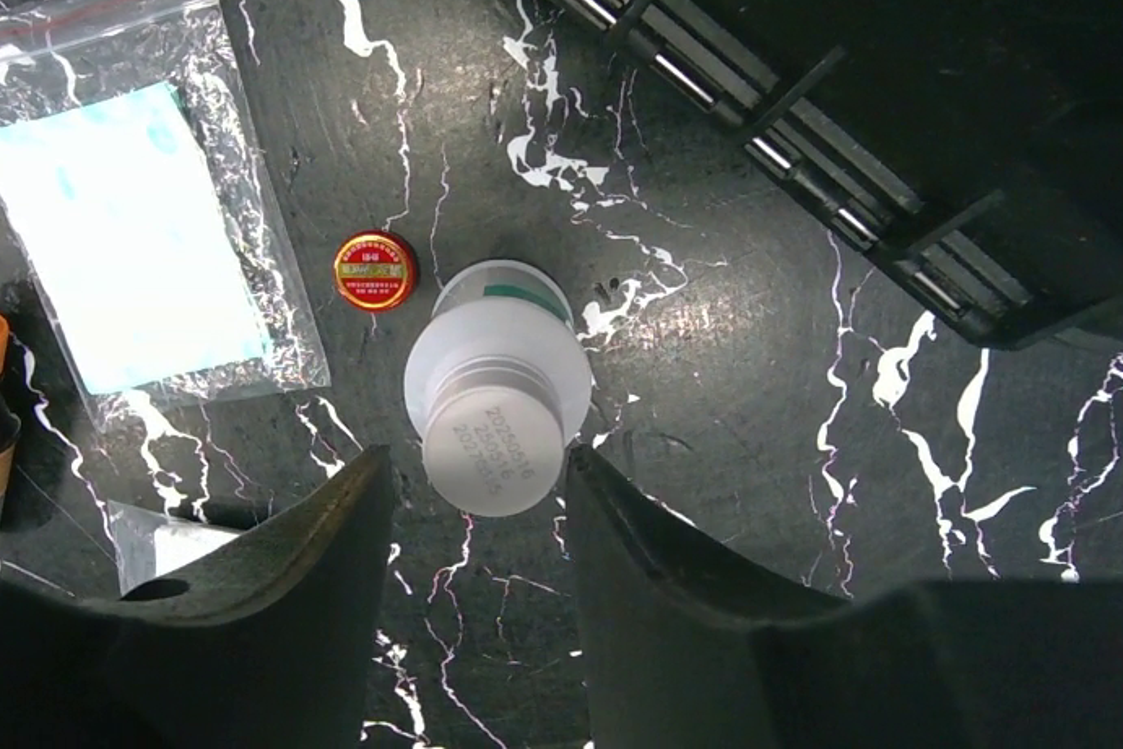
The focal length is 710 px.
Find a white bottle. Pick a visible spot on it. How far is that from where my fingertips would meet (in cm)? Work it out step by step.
Where the fingertips would meet: at (476, 456), depth: about 14.9 cm
White bottle: at (496, 376), depth: about 14.2 cm
Forward = object depth - fingertip depth = 14.2 - 14.9 = -0.7 cm
Right of the fingertips: about 0.4 cm
Down from the fingertips: about -1.7 cm
Straight-line distance = sqrt(forward^2 + right^2 + down^2) = sqrt((-0.7)^2 + 0.4^2 + (-1.7)^2) = 1.9 cm
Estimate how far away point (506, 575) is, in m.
0.266
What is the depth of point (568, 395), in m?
0.164
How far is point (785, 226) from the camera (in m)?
0.218
